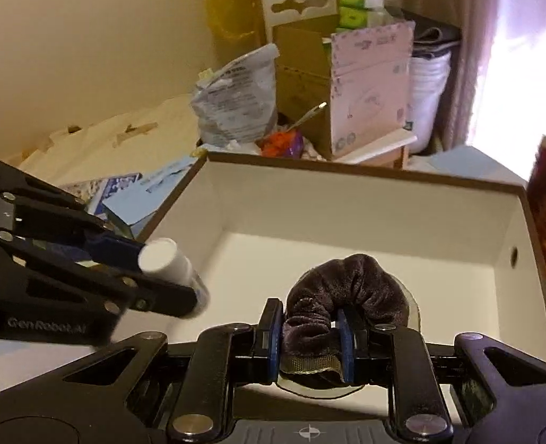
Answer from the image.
The spot at pixel (195, 310) vs the spot at pixel (539, 267): is the first one farther from the camera? Return a boolean.
false
In terms of depth, which comes first from the camera: the spot at pixel (59, 242) or the spot at pixel (313, 69)?
spot at pixel (59, 242)
From the viewpoint of this shot, is the spot at pixel (157, 13) under 90 cm away? Return a boolean.
false
Order the spot at pixel (251, 96) and the spot at pixel (7, 198) by distance to the camera: which is closest?
spot at pixel (7, 198)
Judging from the image, how far is the spot at pixel (59, 242) from the spot at pixel (7, 198) (cm)? Round it. Digits only.
4
how far the spot at pixel (251, 96) from the spot at pixel (157, 13)
In cm, please. Round it. Digits only.
68
